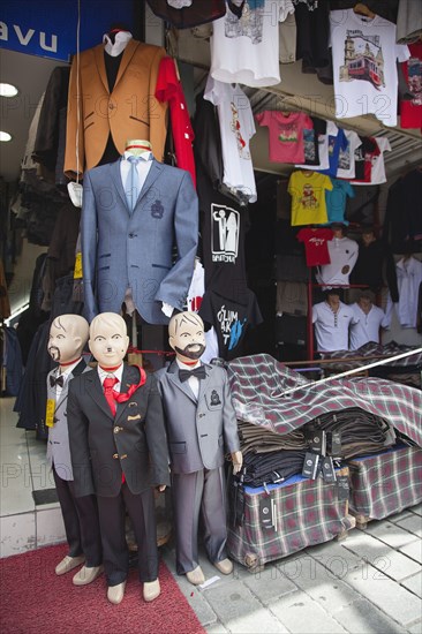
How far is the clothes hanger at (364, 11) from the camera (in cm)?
300.2
